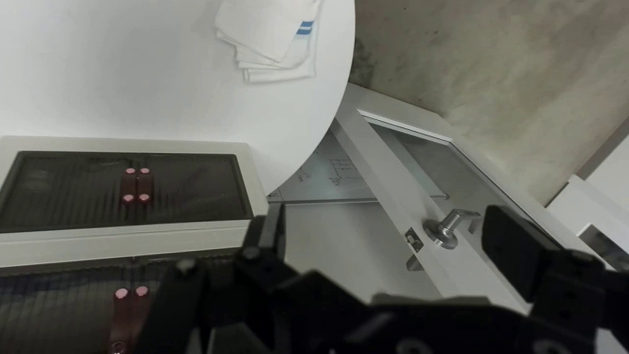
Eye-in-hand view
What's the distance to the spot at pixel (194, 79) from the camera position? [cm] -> Approximately 68.4 cm.
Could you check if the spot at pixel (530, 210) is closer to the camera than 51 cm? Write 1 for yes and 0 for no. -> 0
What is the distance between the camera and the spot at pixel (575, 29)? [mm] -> Approximately 1820 mm.
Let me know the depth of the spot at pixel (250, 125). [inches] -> Approximately 30.7 in.
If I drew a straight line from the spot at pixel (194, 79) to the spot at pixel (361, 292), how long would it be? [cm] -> Approximately 66.7 cm.
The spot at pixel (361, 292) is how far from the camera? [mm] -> Approximately 960 mm.
